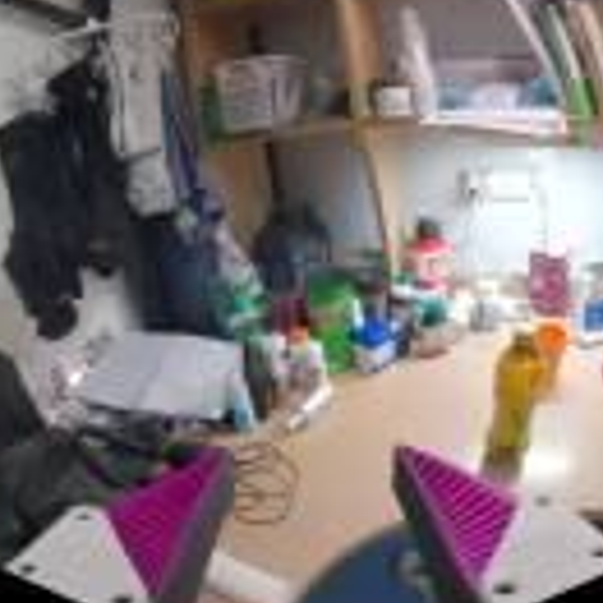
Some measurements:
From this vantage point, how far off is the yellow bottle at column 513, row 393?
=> 454 millimeters
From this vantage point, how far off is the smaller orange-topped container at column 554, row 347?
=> 588 millimeters
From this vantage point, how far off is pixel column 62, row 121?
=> 595 millimeters
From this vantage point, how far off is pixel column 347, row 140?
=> 1093 millimeters
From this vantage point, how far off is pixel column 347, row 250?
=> 1232 millimeters
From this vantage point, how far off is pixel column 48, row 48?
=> 524 millimeters
